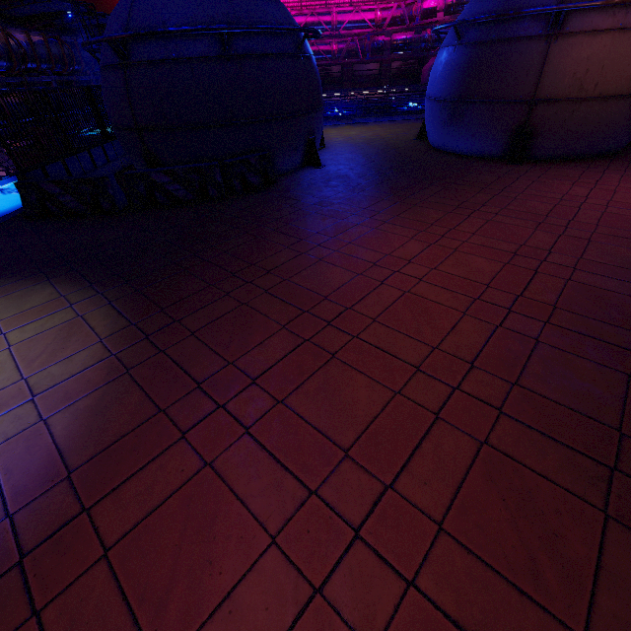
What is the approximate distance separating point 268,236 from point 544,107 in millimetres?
9510

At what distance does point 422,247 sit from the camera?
5.97m

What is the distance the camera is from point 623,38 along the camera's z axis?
8.50 metres

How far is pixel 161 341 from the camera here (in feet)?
13.9

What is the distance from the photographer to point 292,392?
343 centimetres

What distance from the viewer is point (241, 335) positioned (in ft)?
13.9

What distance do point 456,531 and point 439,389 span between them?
4.37ft

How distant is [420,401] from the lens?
10.7 ft

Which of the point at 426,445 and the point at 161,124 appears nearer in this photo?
the point at 426,445

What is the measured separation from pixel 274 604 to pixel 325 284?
12.9 ft

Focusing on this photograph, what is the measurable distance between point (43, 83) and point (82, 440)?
28.1m

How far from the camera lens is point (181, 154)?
31.4 ft

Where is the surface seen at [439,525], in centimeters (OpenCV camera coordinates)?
(93, 158, 237)

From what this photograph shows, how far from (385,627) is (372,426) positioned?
140 centimetres

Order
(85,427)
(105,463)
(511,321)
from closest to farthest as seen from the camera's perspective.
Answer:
(105,463) < (85,427) < (511,321)

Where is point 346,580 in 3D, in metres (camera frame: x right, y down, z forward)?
(0.21, 1.80, 2.14)

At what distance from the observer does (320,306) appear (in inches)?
184

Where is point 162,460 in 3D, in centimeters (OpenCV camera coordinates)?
(-141, 133, 289)

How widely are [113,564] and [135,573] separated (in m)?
0.19

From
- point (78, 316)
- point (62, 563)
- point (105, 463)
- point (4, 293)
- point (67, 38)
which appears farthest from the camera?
point (67, 38)

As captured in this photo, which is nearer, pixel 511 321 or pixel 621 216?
pixel 511 321

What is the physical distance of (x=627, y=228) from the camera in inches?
243

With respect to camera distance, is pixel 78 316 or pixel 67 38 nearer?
pixel 78 316
